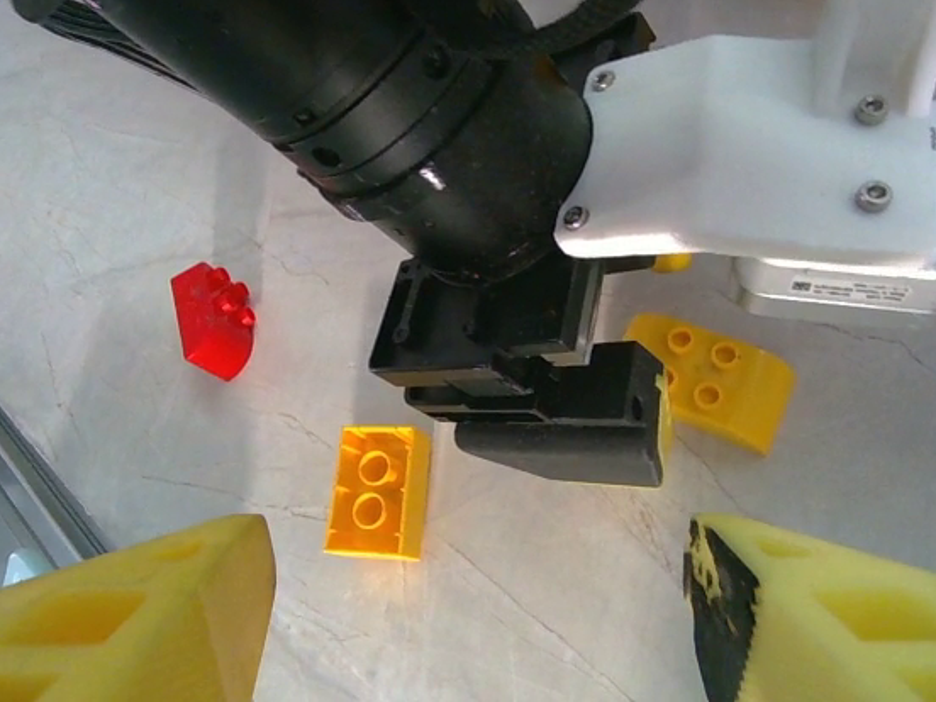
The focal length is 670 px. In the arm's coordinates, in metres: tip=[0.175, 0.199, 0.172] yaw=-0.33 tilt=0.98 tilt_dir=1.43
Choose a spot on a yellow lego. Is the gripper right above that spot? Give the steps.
Yellow lego: pixel (382, 472)
Going straight down, the gripper lands at: (604, 609)
Offset right in the picture ≈ -0.079 m
Offset up in the picture ≈ 0.050 m
Picture right, in the arm's axes = (cos(yaw), sin(yaw)) = (cos(-0.33), sin(-0.33)) = (0.946, -0.324)
Picture up, in the arm's axes = (-sin(yaw), cos(yaw)) = (0.324, 0.946)
Move = offset right · picture right + offset up · picture up = -0.079 · (0.946, -0.324) + 0.050 · (0.324, 0.946) = (-0.059, 0.073) m
New position = tip + move = (0.175, 0.199) + (-0.059, 0.073) = (0.116, 0.272) m
Distance to move = √((-0.059)² + 0.073²) = 0.094 m
Lined up (within 0.02 m)? 0.094 ≥ 0.02, so no
